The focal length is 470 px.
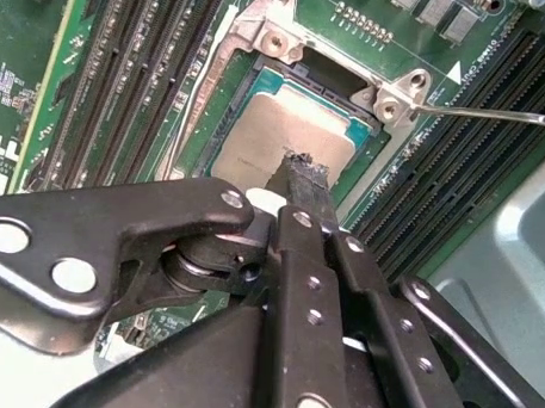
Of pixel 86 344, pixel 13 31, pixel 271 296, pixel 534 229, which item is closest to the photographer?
pixel 86 344

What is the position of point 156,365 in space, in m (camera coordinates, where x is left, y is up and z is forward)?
(0.016, -0.023, 0.065)

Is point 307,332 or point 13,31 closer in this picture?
point 307,332

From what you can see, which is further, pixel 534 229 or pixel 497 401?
pixel 534 229

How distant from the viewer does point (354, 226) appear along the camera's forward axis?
0.647 ft

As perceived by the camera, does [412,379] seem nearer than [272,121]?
Yes

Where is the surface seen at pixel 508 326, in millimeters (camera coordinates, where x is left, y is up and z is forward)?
(-85, -44, 169)

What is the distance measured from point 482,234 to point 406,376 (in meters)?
0.137

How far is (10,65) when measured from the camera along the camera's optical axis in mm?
161

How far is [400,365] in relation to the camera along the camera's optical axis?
0.083 m

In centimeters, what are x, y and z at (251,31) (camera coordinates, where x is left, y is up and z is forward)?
(0.7, 5.6, 15.5)

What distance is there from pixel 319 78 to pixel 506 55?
63 millimetres

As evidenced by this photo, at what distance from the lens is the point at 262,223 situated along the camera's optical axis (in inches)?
4.77

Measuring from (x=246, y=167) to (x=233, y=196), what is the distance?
61 millimetres

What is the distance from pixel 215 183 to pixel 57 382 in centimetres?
6.2

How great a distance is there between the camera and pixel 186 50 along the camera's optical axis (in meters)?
0.158

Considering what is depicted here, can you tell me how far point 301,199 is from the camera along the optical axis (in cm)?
14.2

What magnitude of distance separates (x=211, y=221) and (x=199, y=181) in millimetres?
14

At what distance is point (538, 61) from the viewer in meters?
0.161

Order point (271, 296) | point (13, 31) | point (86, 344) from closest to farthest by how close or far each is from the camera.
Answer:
point (86, 344) < point (271, 296) < point (13, 31)

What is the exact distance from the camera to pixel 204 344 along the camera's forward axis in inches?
2.89

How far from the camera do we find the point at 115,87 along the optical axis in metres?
0.162

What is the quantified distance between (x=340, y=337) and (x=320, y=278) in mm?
17
